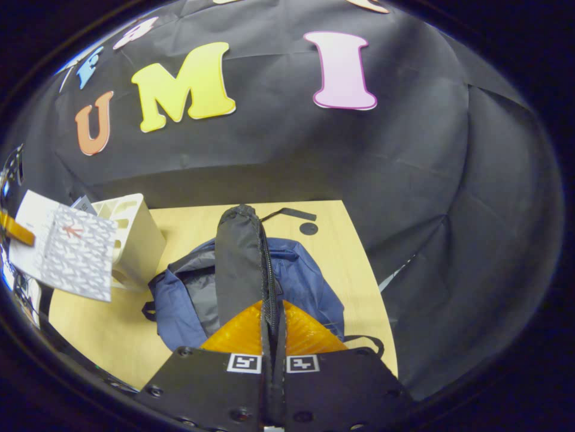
Prompt: The spot near (135, 239) further away than the spot at pixel (365, 245)?
Response: No

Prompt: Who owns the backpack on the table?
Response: Can't tell from the photo.

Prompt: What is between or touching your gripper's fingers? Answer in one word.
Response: Backpack

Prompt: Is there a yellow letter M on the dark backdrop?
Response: Yes, there is.

Prompt: Which is closer: the blue schoolbag near (305, 281), the black strap near (290, 213)?
Response: blue schoolbag

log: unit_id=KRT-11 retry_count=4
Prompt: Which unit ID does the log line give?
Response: The log line gives the unit ID as KRT-11.

Prompt: What depth does the camera see the spot at pixel (211, 348) at? Measure in inches.
Response: 2.7

